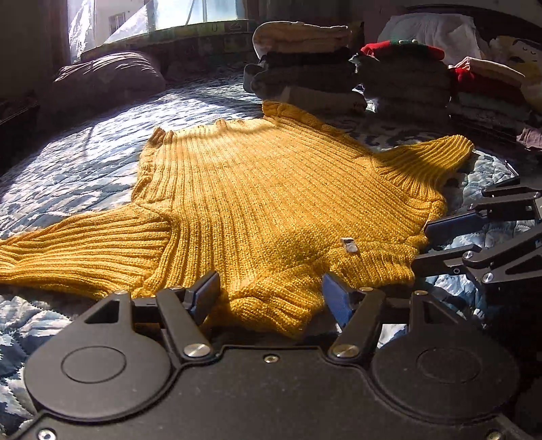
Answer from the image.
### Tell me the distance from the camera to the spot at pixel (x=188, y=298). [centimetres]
10.3

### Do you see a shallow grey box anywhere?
no

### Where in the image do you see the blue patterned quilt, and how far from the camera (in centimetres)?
(x=84, y=162), 38.4 centimeters

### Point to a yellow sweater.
(x=271, y=189)

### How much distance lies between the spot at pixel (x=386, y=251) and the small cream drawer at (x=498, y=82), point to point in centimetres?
not in frame

